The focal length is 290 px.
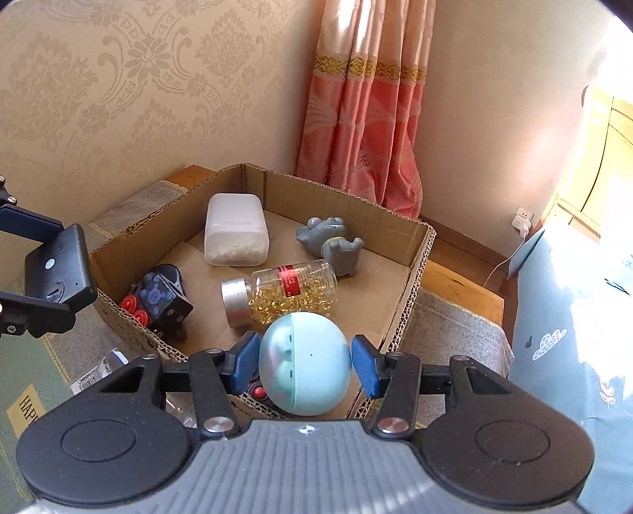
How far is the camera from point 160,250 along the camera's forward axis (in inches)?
11.36

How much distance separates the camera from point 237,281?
22.9 centimetres

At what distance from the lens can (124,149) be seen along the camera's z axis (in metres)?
0.36

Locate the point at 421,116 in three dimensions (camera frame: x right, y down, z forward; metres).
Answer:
(0.492, -0.653, 1.055)

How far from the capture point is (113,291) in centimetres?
24.3

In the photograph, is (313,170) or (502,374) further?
(313,170)

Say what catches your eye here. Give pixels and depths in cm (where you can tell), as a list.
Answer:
- grey cloth (447,328): 29.1 cm
- white plastic jar (235,229): 27.3 cm
- light blue egg-shaped capsule (305,362): 12.1 cm
- open cardboard box (340,196): 32.2 cm
- pink curtain (364,119)
- grey toy animal (330,241): 28.1 cm

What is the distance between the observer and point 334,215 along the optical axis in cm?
33.9

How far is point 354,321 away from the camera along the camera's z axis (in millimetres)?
270

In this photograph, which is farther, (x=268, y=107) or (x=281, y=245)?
(x=268, y=107)

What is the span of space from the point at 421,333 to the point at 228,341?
0.19 m

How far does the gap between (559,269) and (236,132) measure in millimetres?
979

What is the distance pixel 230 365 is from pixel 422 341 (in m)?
0.23

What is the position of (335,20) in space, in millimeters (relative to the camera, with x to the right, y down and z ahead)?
(74, -619, 528)

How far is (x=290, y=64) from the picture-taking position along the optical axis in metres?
0.60

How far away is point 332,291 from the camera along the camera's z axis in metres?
0.24

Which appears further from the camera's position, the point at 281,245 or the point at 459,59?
the point at 459,59

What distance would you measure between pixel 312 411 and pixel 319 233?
0.676 ft
